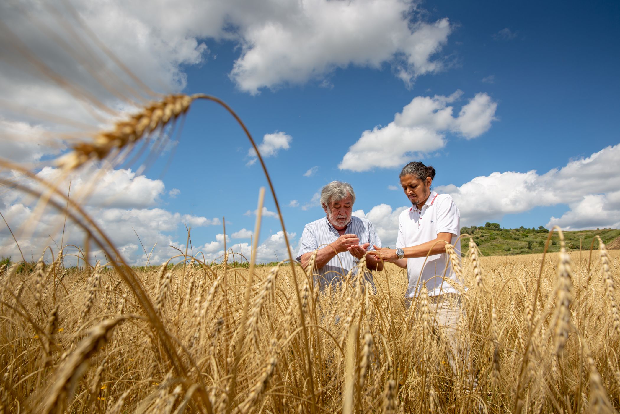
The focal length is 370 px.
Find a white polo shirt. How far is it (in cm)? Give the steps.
Location: (424, 232)
Endpoints: (428, 293), (432, 191)
Size in the image = √((432 − 428)² + (293 − 191)²) = 102 px
True size ≈ 56.9 cm
Distance = focal length × true size / size in the image = 370 × 56.9 / 102 = 206.4 cm
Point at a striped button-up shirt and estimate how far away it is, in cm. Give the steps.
Location: (329, 236)
Endpoints: (297, 258), (377, 235)
Size in the image = √((377 − 297)² + (258 − 235)²) = 83 px
True size ≈ 58.1 cm
Distance = focal length × true size / size in the image = 370 × 58.1 / 83 = 259.0 cm
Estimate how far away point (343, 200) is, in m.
2.428
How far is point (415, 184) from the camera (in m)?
2.110
